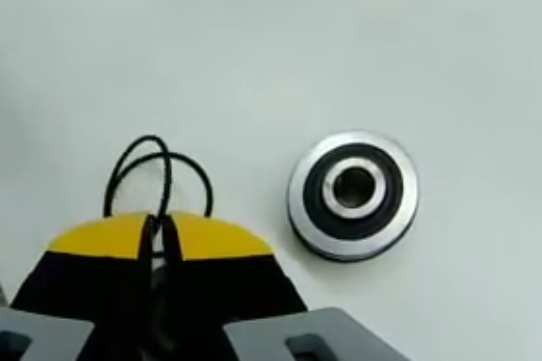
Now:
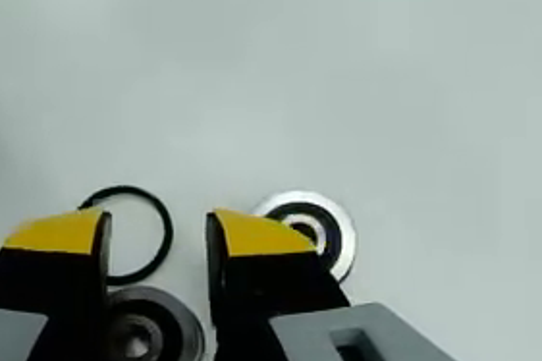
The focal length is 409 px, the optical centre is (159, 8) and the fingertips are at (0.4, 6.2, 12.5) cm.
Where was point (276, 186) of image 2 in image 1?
[326, 130]
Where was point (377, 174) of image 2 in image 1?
[429, 106]
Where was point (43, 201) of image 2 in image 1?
[76, 185]
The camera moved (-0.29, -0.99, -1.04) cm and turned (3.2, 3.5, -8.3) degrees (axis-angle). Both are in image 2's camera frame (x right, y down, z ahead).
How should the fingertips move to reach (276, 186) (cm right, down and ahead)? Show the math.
In image 1: (326, 130)
Lens distortion: too large to triangulate
Estimated depth ≈ 15.1 cm
Right of the camera ≈ 4.8 cm
Down from the camera ≈ 7.3 cm
Offset = (right, down, depth) - fingertips = (4.8, 7.3, 15.1) - (0.4, 6.2, 12.5) = (4.4, 1.1, 2.6) cm
Is that point where the fingertips would close? no
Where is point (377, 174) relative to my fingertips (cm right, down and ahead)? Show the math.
In image 1: (429, 106)
Lens distortion: too large to triangulate
Estimated depth ≈ 14.1 cm
Right of the camera ≈ 8.9 cm
Down from the camera ≈ 6.8 cm
Offset = (right, down, depth) - fingertips = (8.9, 6.8, 14.1) - (0.4, 6.2, 12.5) = (8.5, 0.6, 1.6) cm
Is that point where the fingertips would close? no
